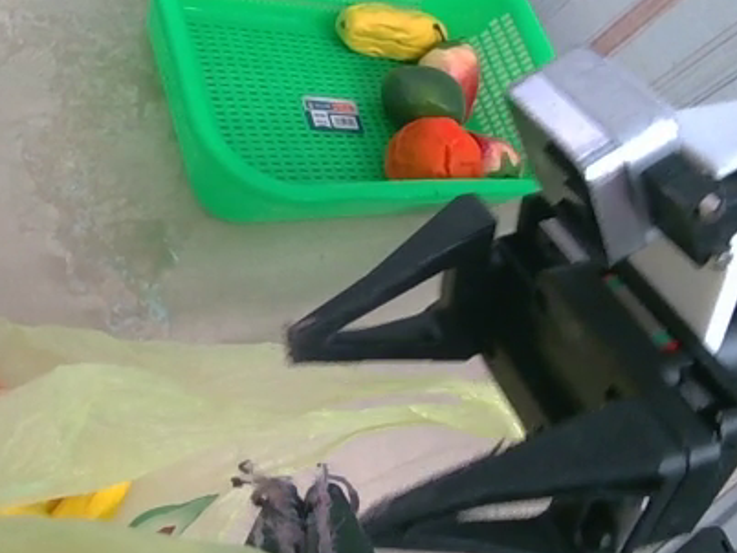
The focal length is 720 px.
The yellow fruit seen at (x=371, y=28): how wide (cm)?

I'd put it at 4.4 centimetres.

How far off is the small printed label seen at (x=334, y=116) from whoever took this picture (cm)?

Looks like 60.7 centimetres.

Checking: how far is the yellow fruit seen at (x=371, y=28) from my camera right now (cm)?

The yellow fruit seen at (x=371, y=28) sits about 62.6 centimetres away.

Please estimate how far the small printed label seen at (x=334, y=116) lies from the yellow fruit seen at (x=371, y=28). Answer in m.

approx 0.090 metres

